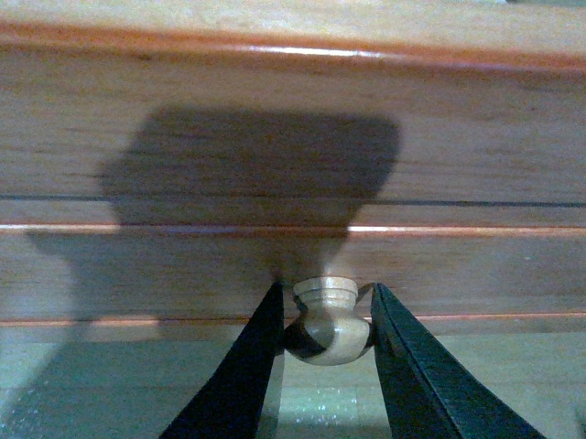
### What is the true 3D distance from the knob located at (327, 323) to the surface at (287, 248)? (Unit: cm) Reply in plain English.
Estimated: 2.0 centimetres.

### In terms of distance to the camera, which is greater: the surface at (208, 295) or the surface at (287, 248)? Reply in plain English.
It's the surface at (208, 295).

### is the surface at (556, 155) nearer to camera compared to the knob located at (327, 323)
Yes.

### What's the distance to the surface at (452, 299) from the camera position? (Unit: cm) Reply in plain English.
Roughly 10.6 centimetres.

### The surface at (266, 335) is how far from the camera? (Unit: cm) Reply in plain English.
That's 7.2 centimetres.

